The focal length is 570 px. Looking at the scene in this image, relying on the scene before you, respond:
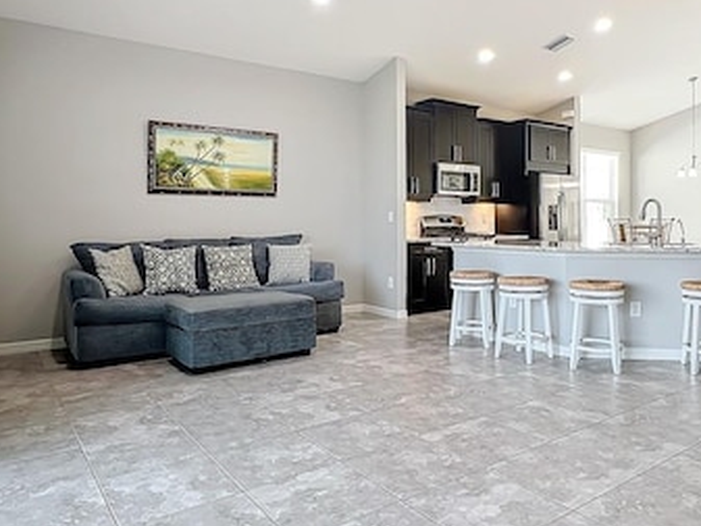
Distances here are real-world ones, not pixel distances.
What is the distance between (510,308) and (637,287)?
1.11 m

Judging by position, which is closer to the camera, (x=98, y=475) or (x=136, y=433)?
(x=98, y=475)

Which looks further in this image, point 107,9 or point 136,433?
point 107,9

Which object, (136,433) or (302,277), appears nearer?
(136,433)

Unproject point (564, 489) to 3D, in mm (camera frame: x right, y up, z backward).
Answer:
(883, -916, -2294)

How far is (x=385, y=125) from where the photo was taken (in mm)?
6602

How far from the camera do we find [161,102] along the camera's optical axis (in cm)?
586

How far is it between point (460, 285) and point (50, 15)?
437 cm

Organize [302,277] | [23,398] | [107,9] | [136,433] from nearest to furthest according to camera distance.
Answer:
1. [136,433]
2. [23,398]
3. [107,9]
4. [302,277]

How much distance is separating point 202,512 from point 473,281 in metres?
3.10

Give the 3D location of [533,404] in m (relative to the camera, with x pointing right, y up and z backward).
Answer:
(1.12, -0.85, -3.39)

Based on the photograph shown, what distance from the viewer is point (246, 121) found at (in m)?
6.36

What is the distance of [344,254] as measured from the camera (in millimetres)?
7100

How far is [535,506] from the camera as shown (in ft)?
7.14

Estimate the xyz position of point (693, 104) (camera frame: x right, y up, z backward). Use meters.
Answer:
(5.90, 2.72, -9.02)

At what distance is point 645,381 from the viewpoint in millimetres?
3786

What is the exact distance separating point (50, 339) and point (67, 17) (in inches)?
115

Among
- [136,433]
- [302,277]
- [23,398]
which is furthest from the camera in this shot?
[302,277]

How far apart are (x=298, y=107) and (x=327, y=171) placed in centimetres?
84

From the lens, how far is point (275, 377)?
4.22 metres

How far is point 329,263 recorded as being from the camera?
259 inches

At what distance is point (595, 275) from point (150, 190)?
4.33 metres

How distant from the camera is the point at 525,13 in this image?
5.49 m
